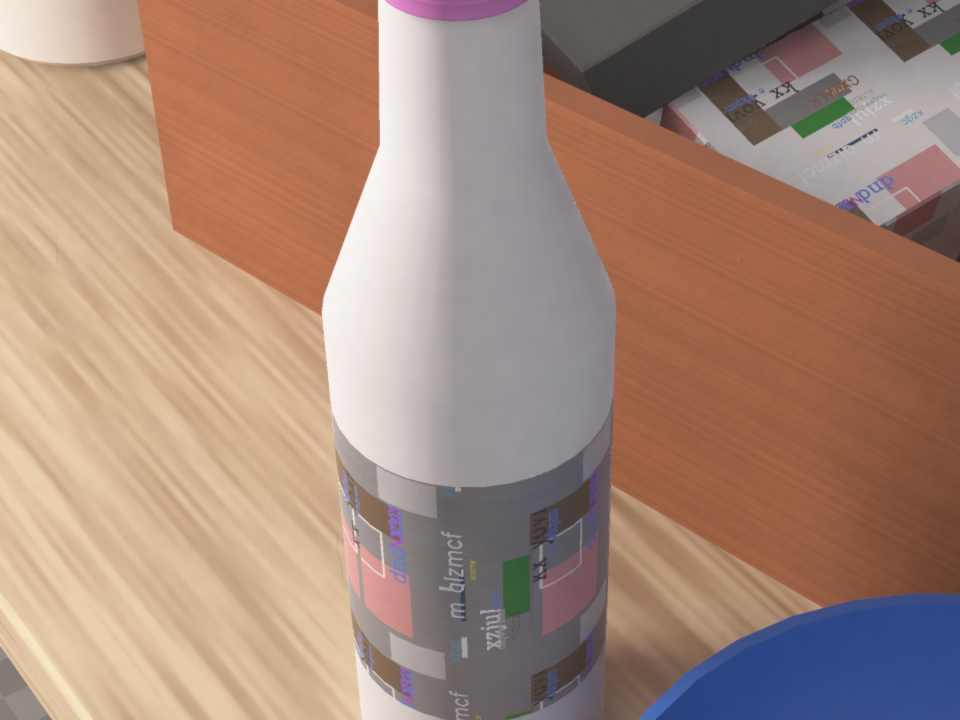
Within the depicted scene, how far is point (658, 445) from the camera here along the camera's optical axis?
1.745 ft

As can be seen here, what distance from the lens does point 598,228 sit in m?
0.502

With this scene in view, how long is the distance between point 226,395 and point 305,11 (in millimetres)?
120

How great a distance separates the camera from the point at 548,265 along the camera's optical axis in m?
0.376

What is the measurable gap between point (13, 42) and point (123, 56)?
1.59 inches

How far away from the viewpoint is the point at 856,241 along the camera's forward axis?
1.455 ft

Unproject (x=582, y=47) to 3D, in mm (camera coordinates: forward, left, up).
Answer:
(529, -28, 84)

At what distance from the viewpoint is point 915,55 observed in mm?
548

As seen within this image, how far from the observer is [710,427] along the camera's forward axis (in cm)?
51.3

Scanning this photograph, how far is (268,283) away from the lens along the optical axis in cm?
62.6

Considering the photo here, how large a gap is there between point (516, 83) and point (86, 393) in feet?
0.898

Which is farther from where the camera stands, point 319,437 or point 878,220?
point 319,437

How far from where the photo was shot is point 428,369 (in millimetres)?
378

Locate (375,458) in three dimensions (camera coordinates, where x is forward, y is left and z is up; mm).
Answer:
(399, 21, -20)

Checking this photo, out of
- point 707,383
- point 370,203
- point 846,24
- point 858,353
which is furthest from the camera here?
point 846,24

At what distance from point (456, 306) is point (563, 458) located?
0.045m

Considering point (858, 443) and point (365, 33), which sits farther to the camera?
point (365, 33)

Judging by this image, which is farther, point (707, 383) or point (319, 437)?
point (319, 437)

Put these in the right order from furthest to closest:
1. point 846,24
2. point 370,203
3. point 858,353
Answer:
1. point 846,24
2. point 858,353
3. point 370,203

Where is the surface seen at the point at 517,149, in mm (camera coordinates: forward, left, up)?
(362, -7, 39)

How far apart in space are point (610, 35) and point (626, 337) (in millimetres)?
82

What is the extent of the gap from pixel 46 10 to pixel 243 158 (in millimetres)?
150

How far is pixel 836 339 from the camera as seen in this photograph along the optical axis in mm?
464
